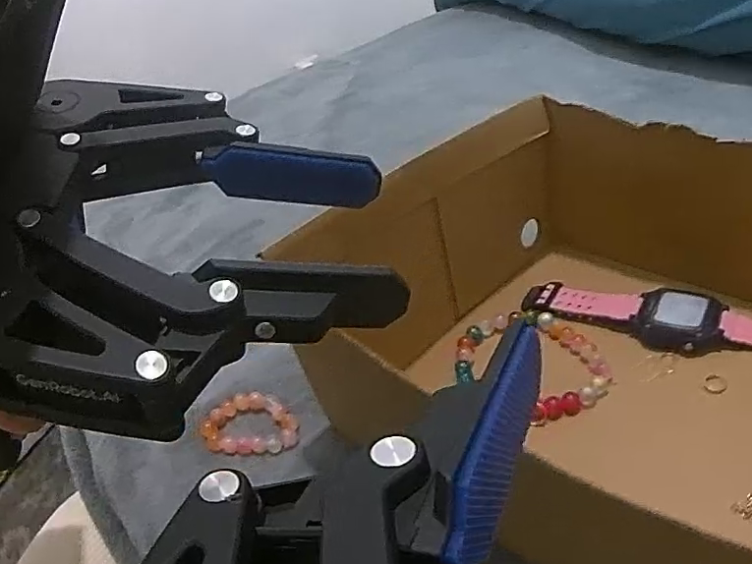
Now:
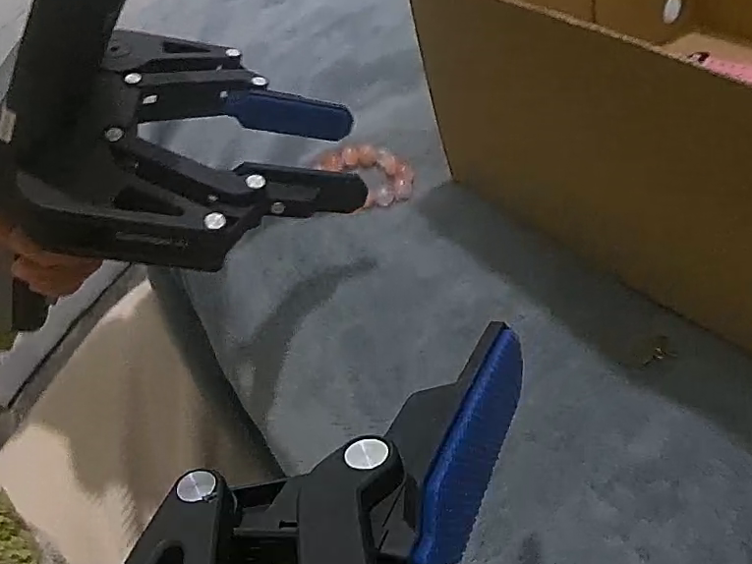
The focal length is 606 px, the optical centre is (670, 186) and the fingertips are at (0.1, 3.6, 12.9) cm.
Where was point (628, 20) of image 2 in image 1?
[483, 255]
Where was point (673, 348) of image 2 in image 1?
out of view
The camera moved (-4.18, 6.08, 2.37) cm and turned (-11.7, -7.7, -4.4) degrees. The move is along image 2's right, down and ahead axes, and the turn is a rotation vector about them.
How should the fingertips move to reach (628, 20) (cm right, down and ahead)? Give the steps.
Match in image 1: (483, 255)
Lens distortion: too large to triangulate
Depth ≈ 35.2 cm
Right of the camera ≈ -2.5 cm
Down from the camera ≈ -10.0 cm
From the fingertips = (right, down, depth) − fingertips = (-2.5, -10.0, 35.2) − (0.1, 3.6, 12.9) = (-2.6, -13.6, 22.3) cm
Between the fingers? no
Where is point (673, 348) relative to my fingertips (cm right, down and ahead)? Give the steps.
Match in image 1: out of view, so can't triangulate
Depth ≈ 21.2 cm
Right of the camera = (x − centre x) × depth / focal length = (673 − 670) × 21.2 / 606 = 0.1 cm
Down from the camera = (y − centre y) × depth / focal length = (348 − 186) × 21.2 / 606 = 5.7 cm
From the fingertips = (right, down, depth) − fingertips = (0.1, 5.7, 21.2) − (0.1, 3.6, 12.9) = (0.0, 2.1, 8.3) cm
Between the fingers? no
